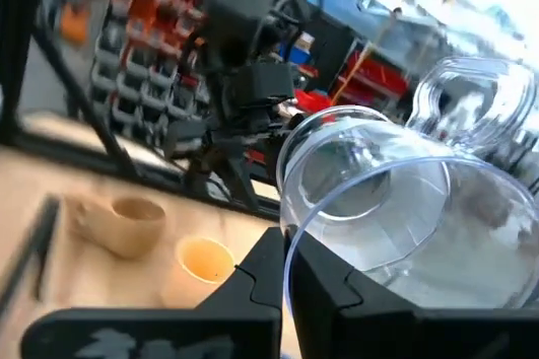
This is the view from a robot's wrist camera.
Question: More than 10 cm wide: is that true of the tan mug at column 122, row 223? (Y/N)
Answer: N

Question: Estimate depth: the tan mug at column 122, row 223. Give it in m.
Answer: 0.458 m

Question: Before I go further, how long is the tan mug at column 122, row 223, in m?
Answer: 0.133 m

